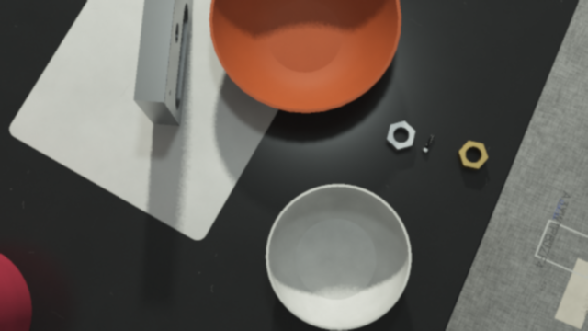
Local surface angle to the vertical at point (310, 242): 90 deg
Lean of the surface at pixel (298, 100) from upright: 35 deg
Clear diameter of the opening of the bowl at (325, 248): 13.2 centimeters
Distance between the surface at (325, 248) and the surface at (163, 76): 23.7 centimeters
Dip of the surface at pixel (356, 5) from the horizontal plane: 40 deg
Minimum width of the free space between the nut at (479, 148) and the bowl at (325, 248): 9.6 centimeters
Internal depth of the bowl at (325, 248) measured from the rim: 5.8 centimeters
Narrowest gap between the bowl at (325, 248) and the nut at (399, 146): 6.5 centimeters
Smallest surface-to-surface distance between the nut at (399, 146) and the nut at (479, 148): 4.7 centimeters
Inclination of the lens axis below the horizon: 81 deg
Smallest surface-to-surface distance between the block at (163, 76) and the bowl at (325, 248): 14.1 centimeters
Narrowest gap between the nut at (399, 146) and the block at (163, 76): 21.1 centimeters
